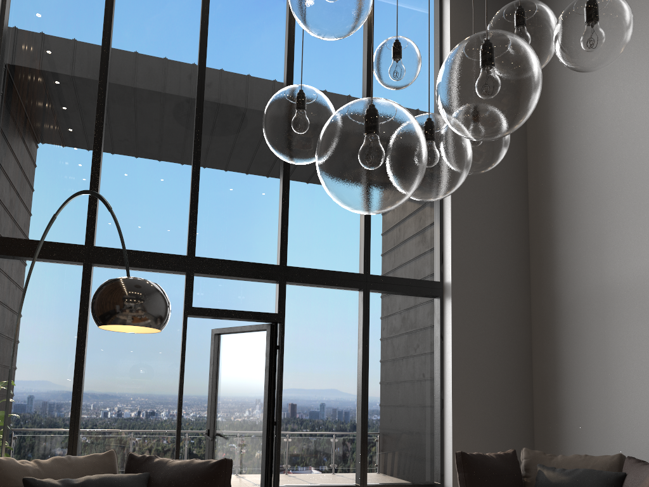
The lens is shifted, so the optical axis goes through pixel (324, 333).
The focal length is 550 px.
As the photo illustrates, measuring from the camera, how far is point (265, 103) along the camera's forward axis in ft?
18.2

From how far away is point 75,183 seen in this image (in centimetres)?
490

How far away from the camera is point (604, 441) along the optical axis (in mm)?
4842

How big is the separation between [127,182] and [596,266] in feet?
14.2

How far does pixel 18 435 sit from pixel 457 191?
15.4 ft

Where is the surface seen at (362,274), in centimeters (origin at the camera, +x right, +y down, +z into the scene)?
(38, -59, 552)

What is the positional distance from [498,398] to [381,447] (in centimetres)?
130

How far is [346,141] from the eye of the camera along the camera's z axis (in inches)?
42.8

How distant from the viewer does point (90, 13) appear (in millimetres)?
5111

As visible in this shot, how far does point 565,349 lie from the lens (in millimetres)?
5370

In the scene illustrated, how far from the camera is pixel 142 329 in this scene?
97.2 inches

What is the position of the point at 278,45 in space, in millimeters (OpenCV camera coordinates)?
(-468, -2931, 5651)

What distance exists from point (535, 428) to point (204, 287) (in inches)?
142

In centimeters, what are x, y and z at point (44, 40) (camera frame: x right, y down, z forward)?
(-250, -262, 496)

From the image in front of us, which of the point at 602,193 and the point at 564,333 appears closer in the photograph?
the point at 602,193

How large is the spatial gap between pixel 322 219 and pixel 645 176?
113 inches

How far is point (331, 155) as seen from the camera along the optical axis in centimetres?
111

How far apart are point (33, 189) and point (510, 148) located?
15.7 ft

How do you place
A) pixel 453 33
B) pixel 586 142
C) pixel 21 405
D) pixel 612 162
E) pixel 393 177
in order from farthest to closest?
pixel 453 33, pixel 586 142, pixel 612 162, pixel 21 405, pixel 393 177

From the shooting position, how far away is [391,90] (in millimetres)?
5996

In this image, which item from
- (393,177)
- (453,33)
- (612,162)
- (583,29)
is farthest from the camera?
(453,33)

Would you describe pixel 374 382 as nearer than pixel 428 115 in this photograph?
No
